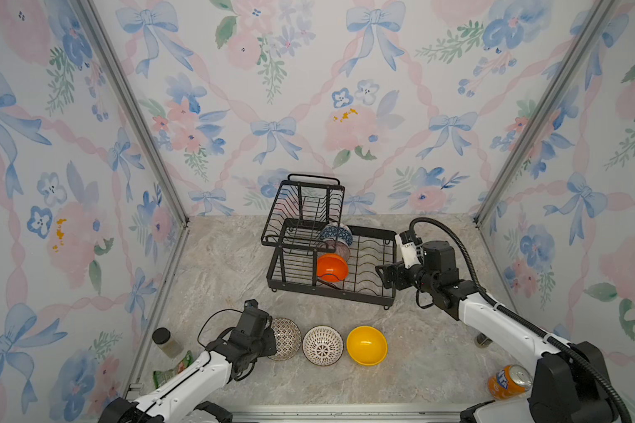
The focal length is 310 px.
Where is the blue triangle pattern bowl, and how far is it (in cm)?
(337, 231), 112.5 cm
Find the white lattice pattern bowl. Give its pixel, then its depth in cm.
(323, 345), 89.4 cm
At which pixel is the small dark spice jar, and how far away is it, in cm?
(162, 336), 81.8 cm
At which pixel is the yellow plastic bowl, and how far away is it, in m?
(366, 345), 0.869 m
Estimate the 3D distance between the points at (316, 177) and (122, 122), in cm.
57.9
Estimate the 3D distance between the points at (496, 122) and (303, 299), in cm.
81.8
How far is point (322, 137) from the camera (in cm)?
101.0
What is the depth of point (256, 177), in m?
1.124
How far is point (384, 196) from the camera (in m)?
1.193
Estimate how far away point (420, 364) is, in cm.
87.4
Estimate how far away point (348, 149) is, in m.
1.047
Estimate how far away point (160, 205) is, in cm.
110.9
